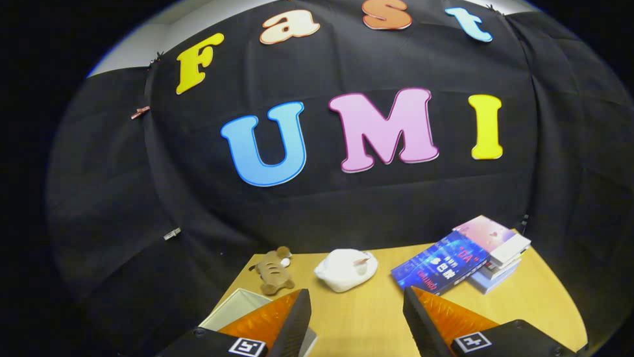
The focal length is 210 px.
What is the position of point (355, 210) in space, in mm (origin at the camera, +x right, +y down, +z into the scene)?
(146, 139, 786)

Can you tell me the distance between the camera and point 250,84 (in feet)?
2.389

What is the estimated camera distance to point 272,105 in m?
0.737

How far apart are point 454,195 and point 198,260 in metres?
1.302

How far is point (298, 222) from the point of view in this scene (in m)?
0.850

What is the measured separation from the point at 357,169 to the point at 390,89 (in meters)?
0.350

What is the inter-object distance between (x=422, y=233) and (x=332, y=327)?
1.845ft

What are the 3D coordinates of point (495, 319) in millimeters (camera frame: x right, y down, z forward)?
(413, 378, 254)

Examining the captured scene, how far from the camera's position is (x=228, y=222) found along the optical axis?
95.1cm

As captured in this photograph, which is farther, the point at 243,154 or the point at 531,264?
the point at 243,154

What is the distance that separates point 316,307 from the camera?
1.703 feet

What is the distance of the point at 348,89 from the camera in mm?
677

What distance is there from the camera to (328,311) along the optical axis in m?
0.490

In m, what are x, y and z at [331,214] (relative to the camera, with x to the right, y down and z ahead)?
(0.054, 0.159, 0.810)

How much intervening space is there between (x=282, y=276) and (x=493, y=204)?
0.937m

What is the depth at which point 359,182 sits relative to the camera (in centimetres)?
75.8

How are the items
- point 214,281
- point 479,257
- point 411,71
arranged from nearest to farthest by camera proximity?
point 479,257, point 411,71, point 214,281

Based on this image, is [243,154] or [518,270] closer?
[518,270]

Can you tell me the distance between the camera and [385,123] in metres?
0.684

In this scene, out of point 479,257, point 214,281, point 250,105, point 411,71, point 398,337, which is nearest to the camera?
point 398,337

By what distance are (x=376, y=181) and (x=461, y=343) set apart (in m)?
0.720

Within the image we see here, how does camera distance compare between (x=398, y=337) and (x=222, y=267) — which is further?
(x=222, y=267)

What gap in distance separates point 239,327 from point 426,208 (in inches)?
31.75
